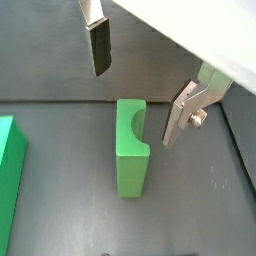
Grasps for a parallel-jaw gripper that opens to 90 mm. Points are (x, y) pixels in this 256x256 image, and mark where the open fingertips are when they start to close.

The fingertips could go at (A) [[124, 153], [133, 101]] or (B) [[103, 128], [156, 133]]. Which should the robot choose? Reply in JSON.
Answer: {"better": "B", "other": "finger_hits_object"}

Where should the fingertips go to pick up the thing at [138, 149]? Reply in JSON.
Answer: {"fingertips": [[111, 120], [152, 172]]}

